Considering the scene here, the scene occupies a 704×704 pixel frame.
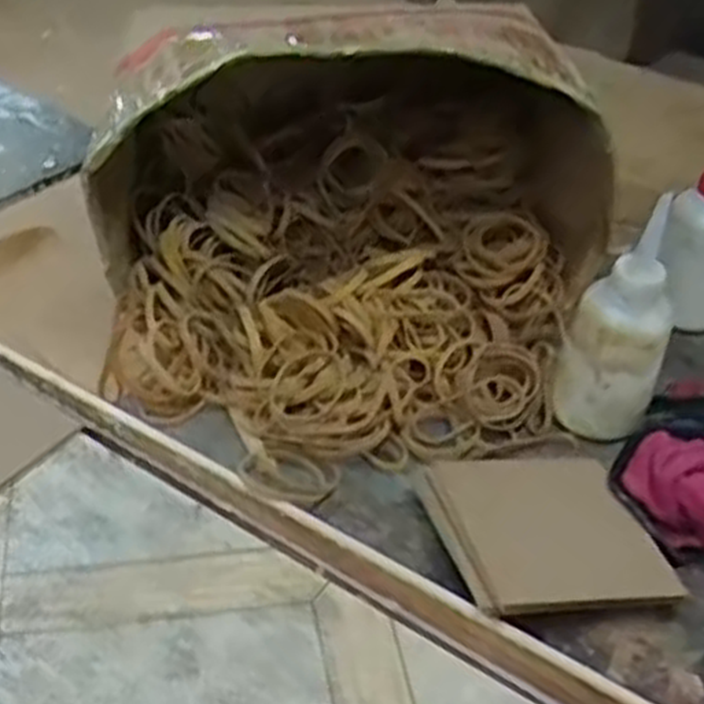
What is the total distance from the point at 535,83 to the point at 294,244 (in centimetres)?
22.4

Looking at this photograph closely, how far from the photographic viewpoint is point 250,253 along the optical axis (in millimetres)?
648

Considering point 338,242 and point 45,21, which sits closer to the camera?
point 338,242

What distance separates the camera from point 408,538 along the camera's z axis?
0.538 meters

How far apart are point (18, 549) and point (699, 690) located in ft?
1.169

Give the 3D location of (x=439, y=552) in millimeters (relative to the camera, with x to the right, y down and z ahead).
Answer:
(47, 107, 520)

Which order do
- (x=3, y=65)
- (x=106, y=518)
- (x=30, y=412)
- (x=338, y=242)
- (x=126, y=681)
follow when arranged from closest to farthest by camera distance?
(x=126, y=681)
(x=106, y=518)
(x=30, y=412)
(x=338, y=242)
(x=3, y=65)

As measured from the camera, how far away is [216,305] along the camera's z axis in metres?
0.636

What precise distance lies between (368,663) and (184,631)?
94mm

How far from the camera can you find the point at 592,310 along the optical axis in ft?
1.868

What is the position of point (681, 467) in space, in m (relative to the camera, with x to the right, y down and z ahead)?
(0.184, 0.064, 0.551)

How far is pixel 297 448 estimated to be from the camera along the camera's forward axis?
22.84 inches

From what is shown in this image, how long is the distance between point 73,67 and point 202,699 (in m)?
0.770

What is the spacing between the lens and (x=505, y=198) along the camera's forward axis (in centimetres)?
69.0

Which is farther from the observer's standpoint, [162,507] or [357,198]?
[357,198]

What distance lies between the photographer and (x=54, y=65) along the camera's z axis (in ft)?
3.396

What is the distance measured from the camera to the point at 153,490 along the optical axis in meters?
0.560

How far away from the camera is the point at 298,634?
0.491m

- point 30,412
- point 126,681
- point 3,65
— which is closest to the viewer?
point 126,681

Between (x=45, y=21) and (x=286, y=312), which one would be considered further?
(x=45, y=21)

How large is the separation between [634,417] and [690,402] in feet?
0.108

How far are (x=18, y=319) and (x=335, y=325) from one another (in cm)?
23.5

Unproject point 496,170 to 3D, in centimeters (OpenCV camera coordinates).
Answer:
(10.0, -12.7, 68.2)
